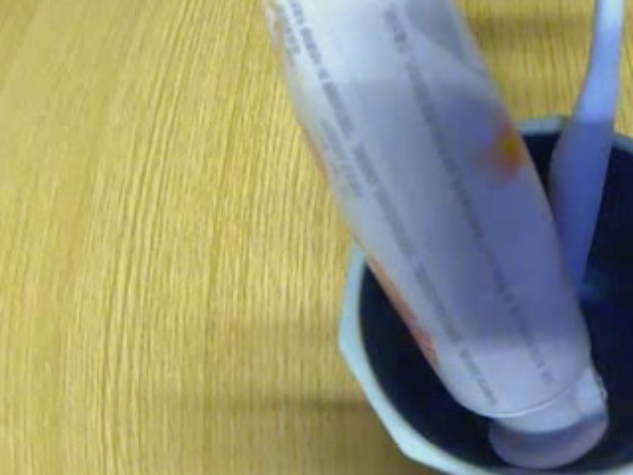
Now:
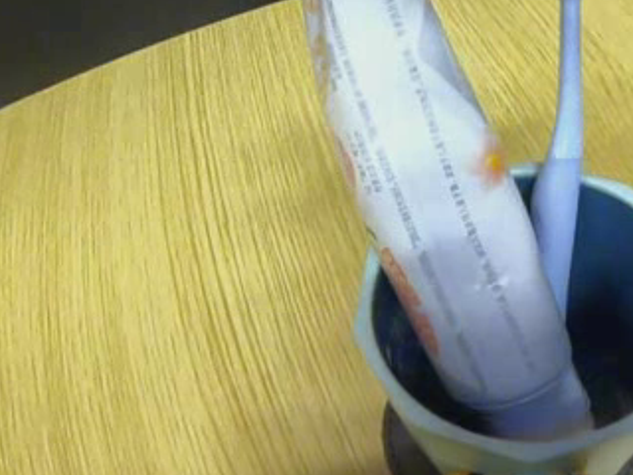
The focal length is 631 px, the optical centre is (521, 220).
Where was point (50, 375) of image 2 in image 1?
[162, 63]
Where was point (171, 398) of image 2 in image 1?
[278, 102]
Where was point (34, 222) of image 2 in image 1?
out of view
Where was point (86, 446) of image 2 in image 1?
[170, 133]
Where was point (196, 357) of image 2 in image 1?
hidden
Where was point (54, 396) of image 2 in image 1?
[157, 83]
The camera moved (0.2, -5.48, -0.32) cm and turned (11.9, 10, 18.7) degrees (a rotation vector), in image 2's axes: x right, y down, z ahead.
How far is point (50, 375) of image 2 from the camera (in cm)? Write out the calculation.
Same point in image 1: (162, 63)
Lens distortion: too large to triangulate
Depth: about 24.5 cm
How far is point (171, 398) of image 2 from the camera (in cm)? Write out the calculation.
Same point in image 1: (278, 102)
Lens distortion: too large to triangulate
Depth: about 24.7 cm
